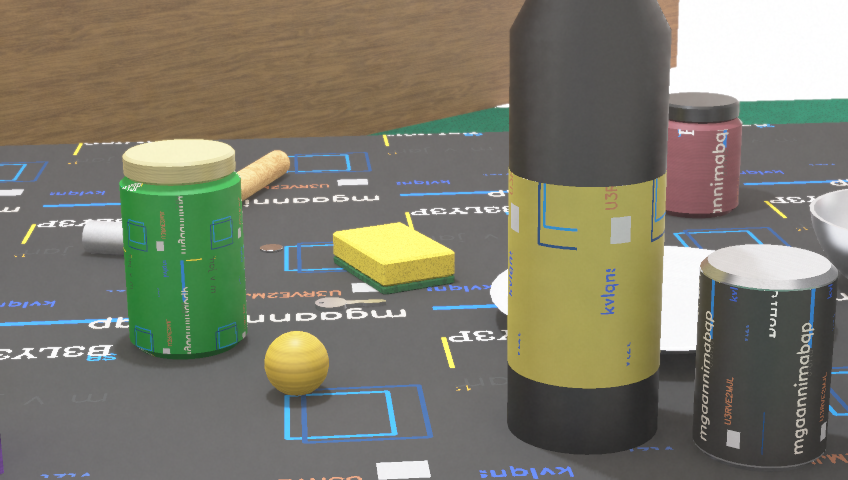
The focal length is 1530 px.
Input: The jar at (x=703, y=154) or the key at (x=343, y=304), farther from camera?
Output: the jar
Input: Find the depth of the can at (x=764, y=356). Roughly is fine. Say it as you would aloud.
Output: eighty-one centimetres
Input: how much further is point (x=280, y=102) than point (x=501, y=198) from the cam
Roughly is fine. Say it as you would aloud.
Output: three hundred forty-seven centimetres
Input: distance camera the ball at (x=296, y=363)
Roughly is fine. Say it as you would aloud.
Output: ninety-two centimetres
